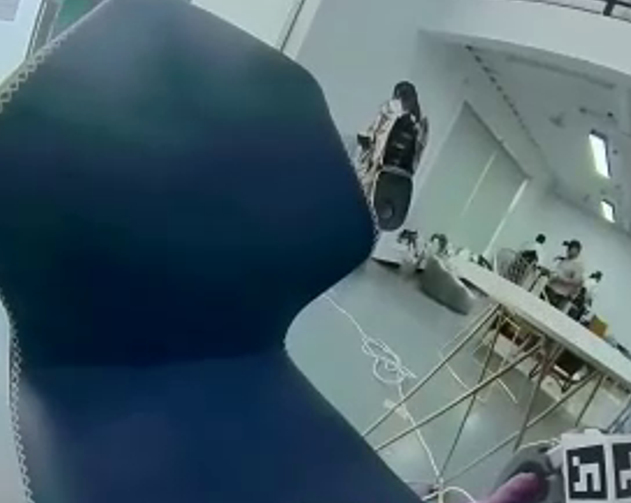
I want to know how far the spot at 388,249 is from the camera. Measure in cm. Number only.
512.6
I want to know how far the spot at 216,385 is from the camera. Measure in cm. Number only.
40.6
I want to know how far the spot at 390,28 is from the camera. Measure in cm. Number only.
327.8
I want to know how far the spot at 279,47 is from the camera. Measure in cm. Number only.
312.2
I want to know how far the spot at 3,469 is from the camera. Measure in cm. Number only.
52.6
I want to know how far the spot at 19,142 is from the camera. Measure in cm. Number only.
21.6
